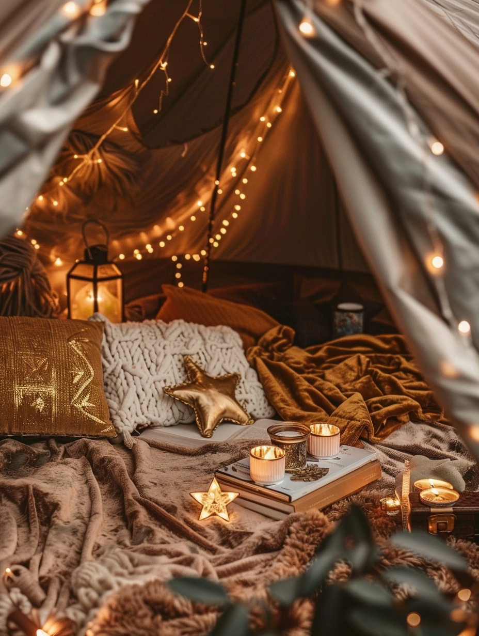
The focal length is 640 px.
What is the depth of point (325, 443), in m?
1.488
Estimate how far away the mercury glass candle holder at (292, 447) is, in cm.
140.9
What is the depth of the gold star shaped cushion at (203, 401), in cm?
190.4
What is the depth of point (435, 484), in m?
1.284
